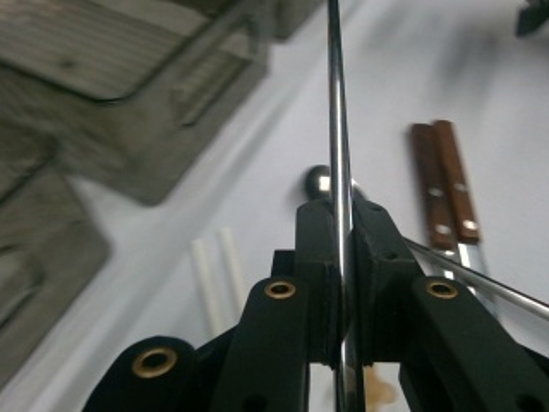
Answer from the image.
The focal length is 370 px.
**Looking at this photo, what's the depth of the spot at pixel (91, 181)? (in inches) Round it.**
around 9 inches

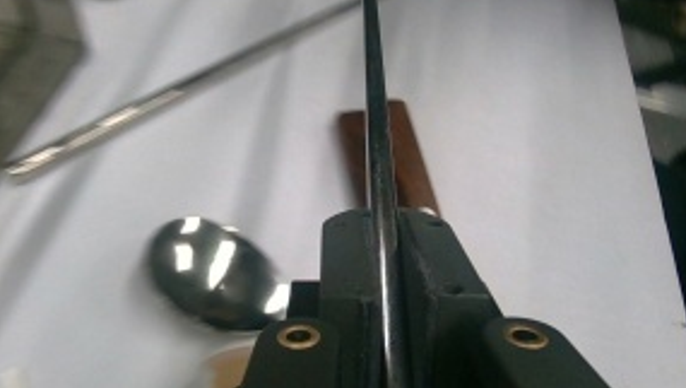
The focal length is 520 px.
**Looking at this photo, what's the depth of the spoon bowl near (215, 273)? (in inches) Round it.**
around 7 inches

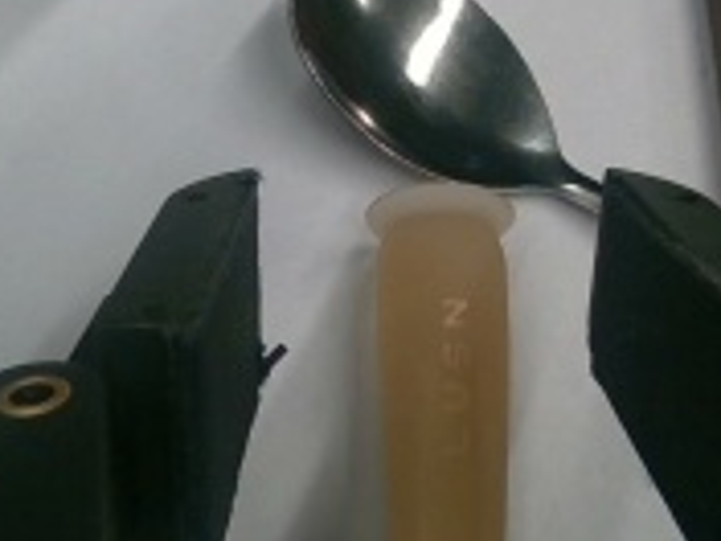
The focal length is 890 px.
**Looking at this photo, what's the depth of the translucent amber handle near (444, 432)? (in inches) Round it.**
around 4 inches

